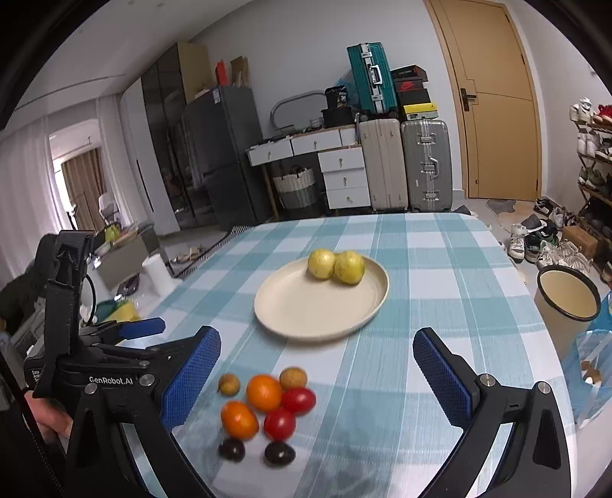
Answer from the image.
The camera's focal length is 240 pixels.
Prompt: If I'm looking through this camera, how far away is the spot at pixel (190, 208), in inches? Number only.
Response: 97

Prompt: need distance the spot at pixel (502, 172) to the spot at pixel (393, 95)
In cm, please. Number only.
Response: 126

